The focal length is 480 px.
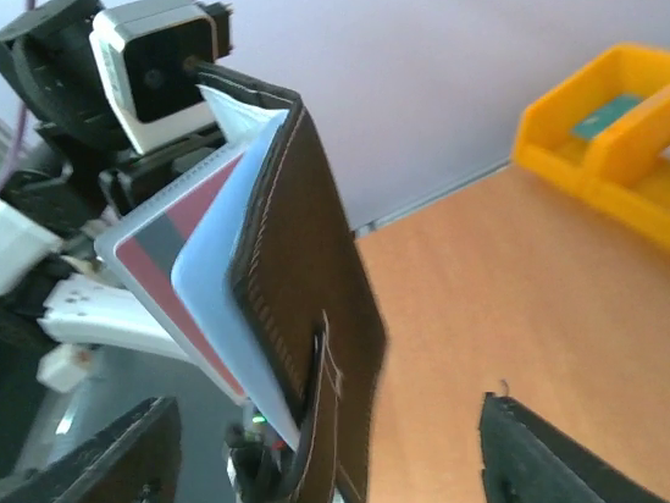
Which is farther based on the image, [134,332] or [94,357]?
[94,357]

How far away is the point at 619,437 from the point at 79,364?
796 millimetres

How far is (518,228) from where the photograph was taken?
1.887 ft

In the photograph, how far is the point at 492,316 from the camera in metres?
0.514

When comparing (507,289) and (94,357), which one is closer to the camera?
(507,289)

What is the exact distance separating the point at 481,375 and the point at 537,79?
1.383 feet

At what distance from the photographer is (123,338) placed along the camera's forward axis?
1.589 feet

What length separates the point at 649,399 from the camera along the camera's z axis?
0.390 metres

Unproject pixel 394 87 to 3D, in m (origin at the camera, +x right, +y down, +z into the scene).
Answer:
(0.081, -0.222, 0.650)

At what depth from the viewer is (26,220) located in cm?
35.0

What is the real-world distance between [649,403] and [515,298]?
0.520 feet

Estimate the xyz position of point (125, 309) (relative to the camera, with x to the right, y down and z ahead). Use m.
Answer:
(-0.212, 0.058, 0.479)

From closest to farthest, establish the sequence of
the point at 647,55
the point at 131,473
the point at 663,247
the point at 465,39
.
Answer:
the point at 131,473, the point at 663,247, the point at 647,55, the point at 465,39

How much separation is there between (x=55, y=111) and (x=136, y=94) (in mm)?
93

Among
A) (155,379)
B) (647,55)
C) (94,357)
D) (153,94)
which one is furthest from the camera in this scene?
(94,357)

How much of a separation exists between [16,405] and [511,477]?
3140 mm

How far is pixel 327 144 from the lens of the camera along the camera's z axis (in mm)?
700

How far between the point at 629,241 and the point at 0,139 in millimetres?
779

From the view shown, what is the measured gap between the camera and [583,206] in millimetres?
547

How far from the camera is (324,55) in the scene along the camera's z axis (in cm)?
61.4

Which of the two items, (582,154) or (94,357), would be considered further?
(94,357)

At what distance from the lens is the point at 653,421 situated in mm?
380

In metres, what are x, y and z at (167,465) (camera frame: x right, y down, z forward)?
(-0.031, 0.040, 0.088)
